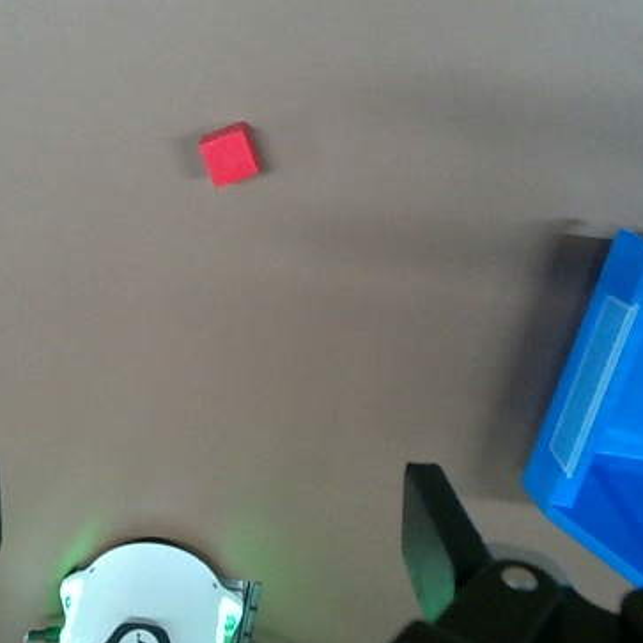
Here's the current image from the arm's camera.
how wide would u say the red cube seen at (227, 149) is about 39 mm
